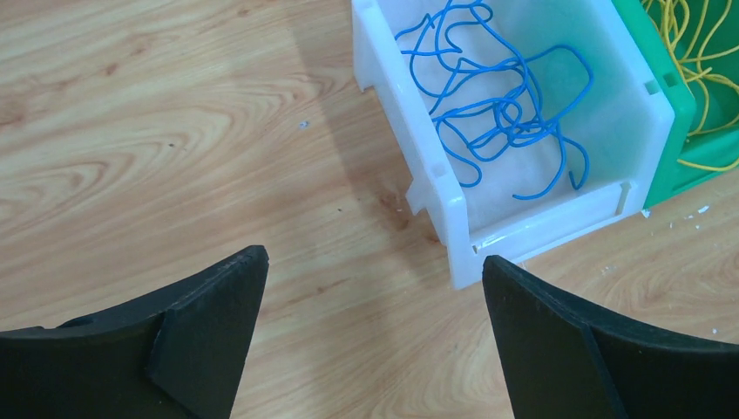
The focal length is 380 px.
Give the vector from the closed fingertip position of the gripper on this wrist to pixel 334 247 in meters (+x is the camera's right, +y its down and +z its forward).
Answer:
(-0.025, 0.003, 0.086)

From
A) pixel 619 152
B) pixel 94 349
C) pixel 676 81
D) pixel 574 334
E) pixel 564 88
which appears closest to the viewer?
pixel 94 349

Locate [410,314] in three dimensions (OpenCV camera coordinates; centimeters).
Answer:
(2.1, 6.2, 23.0)

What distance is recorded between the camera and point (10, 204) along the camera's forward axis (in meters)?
0.232

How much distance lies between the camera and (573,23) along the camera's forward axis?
198mm

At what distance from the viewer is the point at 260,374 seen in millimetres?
220

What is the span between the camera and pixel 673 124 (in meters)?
0.178

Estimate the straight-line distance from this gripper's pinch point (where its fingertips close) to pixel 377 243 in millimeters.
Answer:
88

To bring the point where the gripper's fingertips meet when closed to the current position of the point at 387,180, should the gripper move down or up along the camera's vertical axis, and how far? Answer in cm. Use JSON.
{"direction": "up", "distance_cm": 4.0}

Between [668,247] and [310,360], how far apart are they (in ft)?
0.791

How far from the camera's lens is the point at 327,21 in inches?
10.40

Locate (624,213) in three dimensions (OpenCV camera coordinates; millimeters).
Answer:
(140, 0, 211)

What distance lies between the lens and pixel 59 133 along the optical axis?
241 millimetres

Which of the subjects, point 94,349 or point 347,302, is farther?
point 347,302

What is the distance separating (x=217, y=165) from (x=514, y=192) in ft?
0.633

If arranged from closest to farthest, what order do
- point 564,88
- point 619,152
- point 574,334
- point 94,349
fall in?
point 94,349 < point 574,334 < point 619,152 < point 564,88

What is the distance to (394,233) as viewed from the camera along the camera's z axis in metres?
0.239

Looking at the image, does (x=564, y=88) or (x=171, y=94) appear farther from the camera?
(x=171, y=94)

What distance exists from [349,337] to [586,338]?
168 mm

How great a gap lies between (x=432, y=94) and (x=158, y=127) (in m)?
0.182

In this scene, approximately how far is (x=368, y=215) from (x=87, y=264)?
17.4cm

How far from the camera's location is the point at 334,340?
225 millimetres

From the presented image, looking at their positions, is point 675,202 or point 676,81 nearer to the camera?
point 676,81

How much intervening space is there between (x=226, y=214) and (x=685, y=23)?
322 mm

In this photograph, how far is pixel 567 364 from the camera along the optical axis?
0.084 meters

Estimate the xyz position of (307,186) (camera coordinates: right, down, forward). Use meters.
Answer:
(-0.044, -0.017, 0.242)

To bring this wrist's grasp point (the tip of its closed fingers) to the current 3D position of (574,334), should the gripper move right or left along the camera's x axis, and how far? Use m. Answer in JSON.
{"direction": "right", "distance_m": 0.044}
